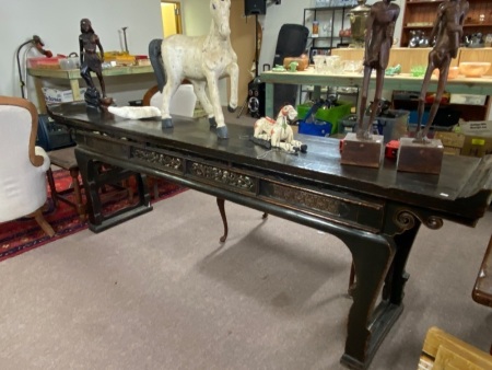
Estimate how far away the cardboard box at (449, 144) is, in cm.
300.4
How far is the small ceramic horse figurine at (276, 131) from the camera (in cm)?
144.0
